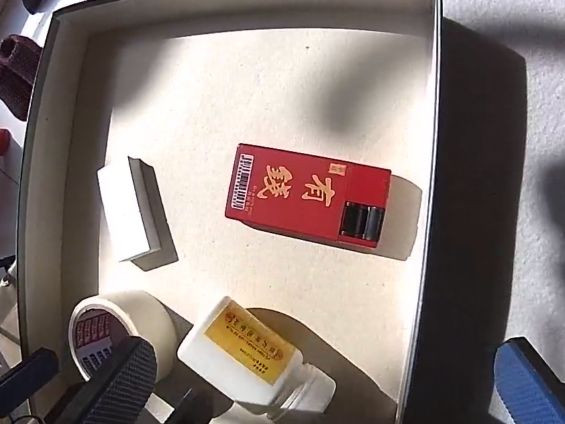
The breadth of the red box at (x=281, y=190) is about 32 millimeters.
Measured end to end, the red box at (x=281, y=190) is approximately 66 millimeters.
